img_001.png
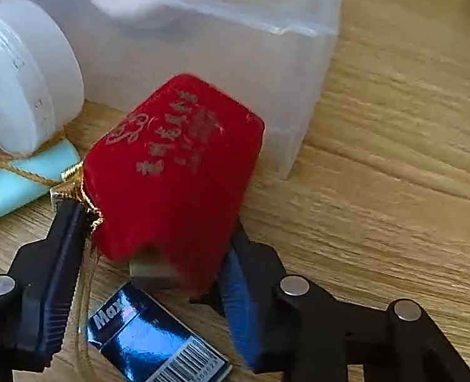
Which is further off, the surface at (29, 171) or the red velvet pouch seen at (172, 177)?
The surface at (29, 171).
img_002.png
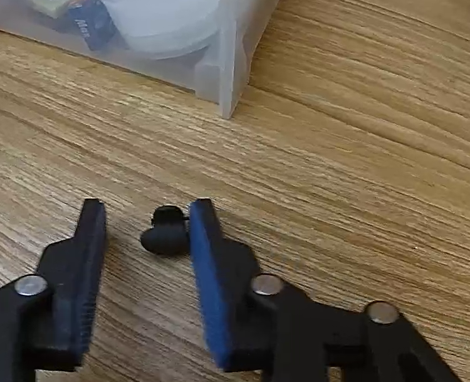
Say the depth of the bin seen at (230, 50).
About 0.128 m.
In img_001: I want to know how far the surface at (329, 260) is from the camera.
About 0.151 m.
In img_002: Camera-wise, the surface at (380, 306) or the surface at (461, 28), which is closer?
The surface at (380, 306).
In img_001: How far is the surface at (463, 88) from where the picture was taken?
About 0.207 m.
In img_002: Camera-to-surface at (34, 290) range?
About 0.073 m.
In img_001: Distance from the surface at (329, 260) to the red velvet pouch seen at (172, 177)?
About 0.086 m.
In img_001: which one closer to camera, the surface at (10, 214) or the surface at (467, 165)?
The surface at (10, 214).
